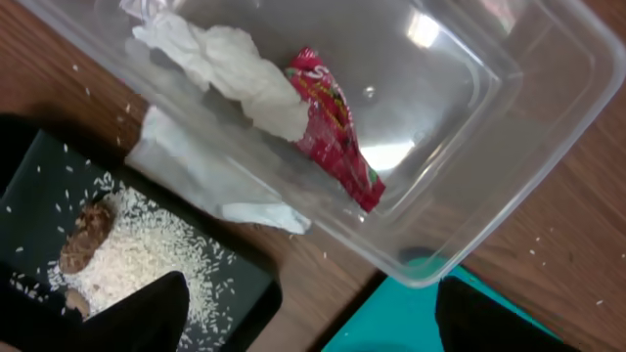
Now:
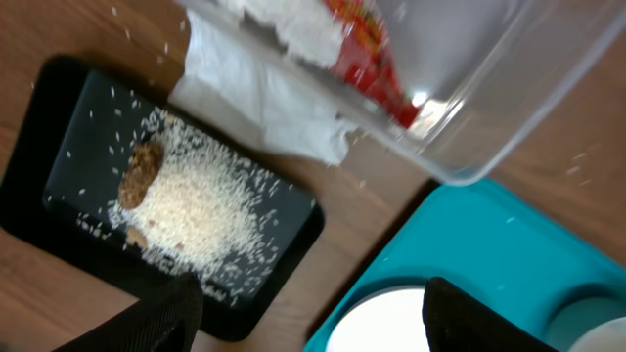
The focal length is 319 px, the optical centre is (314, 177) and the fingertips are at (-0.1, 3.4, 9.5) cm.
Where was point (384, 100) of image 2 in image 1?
[349, 180]
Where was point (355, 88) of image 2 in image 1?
[319, 166]
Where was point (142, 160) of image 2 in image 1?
[90, 224]
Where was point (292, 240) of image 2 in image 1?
[248, 312]
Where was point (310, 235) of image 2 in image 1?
[267, 308]
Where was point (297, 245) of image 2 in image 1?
[253, 319]
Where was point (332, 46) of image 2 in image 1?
[298, 125]
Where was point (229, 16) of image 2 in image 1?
[193, 90]
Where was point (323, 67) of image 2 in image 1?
[288, 143]
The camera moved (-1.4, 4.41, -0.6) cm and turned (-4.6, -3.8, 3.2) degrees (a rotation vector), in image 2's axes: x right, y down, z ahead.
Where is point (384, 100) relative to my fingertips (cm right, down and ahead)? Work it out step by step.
In image 1: (349, 180)
Lens distortion: small
With the camera's turn undone = (349, 180) rotated by (4.6, 3.8, -3.2) degrees = (370, 152)
Parallax in y = 152 - 100 = 52 px
Pixels from centre = 152 - 177 = -25 px
Depth = (focal length * move down - pixels from centre * move ahead) / parallax = (319 * 4.41 - (-25) * (-0.6)) / 52 = (1406.79 - 15) / 52 = 1391.79 / 52 = 26.8 cm
Right of the camera = (x - centre x) * depth / focal length = (384 - 314) * 26.8 / 319 = 5.9 cm
Down from the camera = (y - centre y) * depth / focal length = (100 - 177) * 26.8 / 319 = -6.5 cm
Offset = (right, down, depth) - fingertips = (5.9, -6.5, 26.8) - (-0.1, 3.4, 9.5) = (6.0, -9.9, 17.3) cm
Is that point where the fingertips would close? no
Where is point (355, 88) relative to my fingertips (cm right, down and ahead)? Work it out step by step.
In image 1: (319, 166)
Lens distortion: small
With the camera's turn undone = (319, 166) rotated by (4.6, 3.8, -3.2) degrees = (339, 139)
Parallax in y = 139 - 88 = 51 px
Pixels from centre = 139 - 177 = -38 px
Depth = (focal length * move down - pixels from centre * move ahead) / parallax = (319 * 4.41 - (-38) * (-0.6)) / 51 = (1406.79 - 22.8) / 51 = 1383.99 / 51 = 27.1 cm
Right of the camera = (x - centre x) * depth / focal length = (355 - 314) * 27.1 / 319 = 3.5 cm
Down from the camera = (y - centre y) * depth / focal length = (88 - 177) * 27.1 / 319 = -7.6 cm
Offset = (right, down, depth) - fingertips = (3.5, -7.6, 27.1) - (-0.1, 3.4, 9.5) = (3.6, -11.0, 17.6) cm
Is that point where the fingertips would close? no
